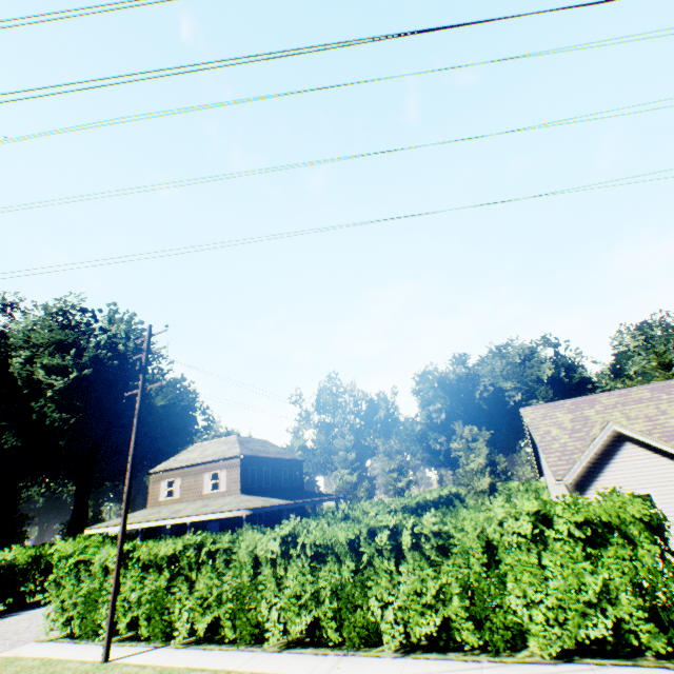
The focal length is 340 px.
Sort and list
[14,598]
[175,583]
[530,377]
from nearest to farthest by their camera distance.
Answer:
[175,583] < [14,598] < [530,377]

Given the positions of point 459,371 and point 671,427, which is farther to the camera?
point 459,371

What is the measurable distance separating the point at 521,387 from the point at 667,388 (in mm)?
41740

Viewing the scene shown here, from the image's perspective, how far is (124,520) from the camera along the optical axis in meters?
12.3

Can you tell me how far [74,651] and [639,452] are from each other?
24.4m

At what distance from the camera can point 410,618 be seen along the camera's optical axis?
28.9ft

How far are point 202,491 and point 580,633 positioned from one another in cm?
2730

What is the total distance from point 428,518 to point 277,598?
5281mm

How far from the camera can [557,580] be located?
7.91 metres

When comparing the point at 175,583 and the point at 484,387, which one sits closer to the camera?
the point at 175,583

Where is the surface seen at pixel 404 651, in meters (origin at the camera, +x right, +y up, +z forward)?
(1.83, -8.45, 9.05)

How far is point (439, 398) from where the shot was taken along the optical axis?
5366cm

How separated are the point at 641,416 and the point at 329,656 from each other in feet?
64.0

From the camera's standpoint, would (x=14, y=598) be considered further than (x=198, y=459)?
No

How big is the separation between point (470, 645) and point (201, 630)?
8686 millimetres

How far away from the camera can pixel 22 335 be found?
47.6m

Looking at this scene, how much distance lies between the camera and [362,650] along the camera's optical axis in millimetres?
9430

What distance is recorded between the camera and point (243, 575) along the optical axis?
1121 centimetres

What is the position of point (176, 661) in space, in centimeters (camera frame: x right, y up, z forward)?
(-477, -964, 1000)

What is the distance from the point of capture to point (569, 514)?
8.08 meters

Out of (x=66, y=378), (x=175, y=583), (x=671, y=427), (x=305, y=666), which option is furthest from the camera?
(x=66, y=378)

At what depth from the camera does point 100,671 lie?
1000cm

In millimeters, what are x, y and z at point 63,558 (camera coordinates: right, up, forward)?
(-12126, -9836, 14953)
